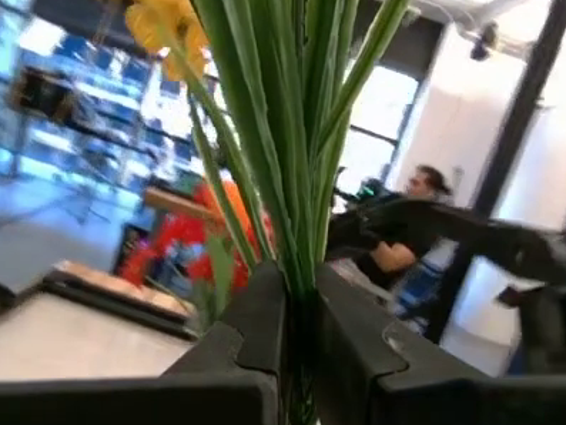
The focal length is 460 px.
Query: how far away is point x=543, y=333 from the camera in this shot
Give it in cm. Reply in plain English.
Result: Point x=543, y=333 has a depth from the camera of 51.1 cm.
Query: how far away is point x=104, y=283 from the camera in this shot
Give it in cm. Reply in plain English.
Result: Point x=104, y=283 has a depth from the camera of 95.2 cm.
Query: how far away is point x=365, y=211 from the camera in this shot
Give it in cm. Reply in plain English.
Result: Point x=365, y=211 has a depth from the camera of 70.2 cm.
